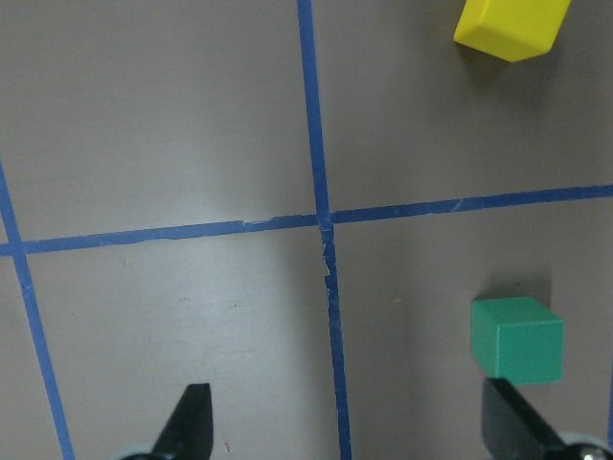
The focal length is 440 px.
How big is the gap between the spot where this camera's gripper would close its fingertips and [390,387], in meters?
0.24

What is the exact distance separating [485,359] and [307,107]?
23.3 cm

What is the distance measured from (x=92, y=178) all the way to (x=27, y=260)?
8.5cm

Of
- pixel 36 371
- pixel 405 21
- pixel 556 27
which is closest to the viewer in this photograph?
pixel 556 27

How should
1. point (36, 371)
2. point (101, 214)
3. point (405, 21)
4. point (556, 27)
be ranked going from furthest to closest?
point (36, 371) → point (101, 214) → point (405, 21) → point (556, 27)

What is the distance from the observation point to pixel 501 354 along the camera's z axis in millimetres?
318

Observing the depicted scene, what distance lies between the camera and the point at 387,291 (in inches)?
14.11

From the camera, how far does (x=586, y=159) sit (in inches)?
13.34

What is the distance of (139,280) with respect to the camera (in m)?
0.35

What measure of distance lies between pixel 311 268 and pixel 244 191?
0.263 ft

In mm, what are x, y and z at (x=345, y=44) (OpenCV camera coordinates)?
(26, -133, 315)

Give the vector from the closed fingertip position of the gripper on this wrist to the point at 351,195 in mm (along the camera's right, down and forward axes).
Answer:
(20, -86, 180)

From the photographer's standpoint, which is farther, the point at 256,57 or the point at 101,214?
the point at 101,214

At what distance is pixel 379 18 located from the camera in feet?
1.02

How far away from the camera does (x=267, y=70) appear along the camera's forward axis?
0.32 m

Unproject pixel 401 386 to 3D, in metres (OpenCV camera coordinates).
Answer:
(0.079, 0.132, 0.378)

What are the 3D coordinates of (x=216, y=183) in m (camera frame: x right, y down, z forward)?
(-0.069, -0.036, 0.335)

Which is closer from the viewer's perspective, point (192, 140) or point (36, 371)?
point (192, 140)

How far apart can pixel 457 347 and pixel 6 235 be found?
369 mm

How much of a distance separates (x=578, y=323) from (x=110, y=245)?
0.38m

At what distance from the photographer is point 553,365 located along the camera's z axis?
0.32 m

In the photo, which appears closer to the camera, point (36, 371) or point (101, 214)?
point (101, 214)

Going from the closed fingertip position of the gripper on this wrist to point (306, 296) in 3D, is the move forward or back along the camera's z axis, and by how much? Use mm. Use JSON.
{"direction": "forward", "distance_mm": 197}

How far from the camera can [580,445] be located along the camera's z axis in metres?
0.10

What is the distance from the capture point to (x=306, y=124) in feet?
1.07

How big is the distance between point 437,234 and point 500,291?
0.07m

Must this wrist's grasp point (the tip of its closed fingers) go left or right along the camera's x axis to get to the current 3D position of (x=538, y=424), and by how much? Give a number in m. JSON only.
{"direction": "right", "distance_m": 0.047}
